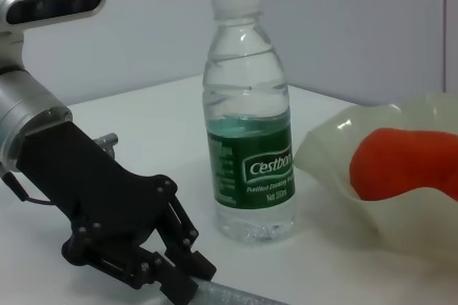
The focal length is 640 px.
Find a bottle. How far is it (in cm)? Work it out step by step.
Position in the image: (246, 112)
Endpoints: (205, 118), (288, 109)
Size in the image = √((288 − 205)² + (118 − 109)²) = 83 px
Real size ≈ 5.6 cm
Distance = focal length × real size / size in the image = 640 × 5.6 / 83 = 43.2 cm
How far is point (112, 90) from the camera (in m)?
0.924
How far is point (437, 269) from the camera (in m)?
0.394
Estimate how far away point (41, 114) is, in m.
0.393
